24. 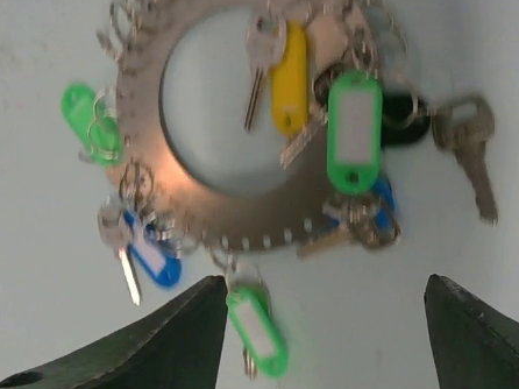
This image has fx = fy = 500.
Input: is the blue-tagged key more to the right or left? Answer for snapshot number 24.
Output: Left.
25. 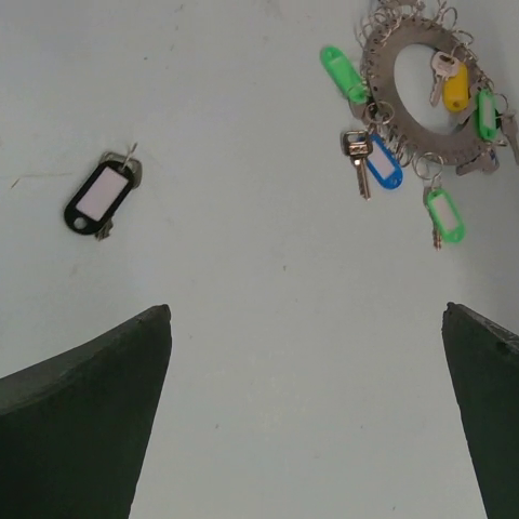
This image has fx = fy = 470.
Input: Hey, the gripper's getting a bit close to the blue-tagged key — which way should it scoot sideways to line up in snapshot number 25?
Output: Right.
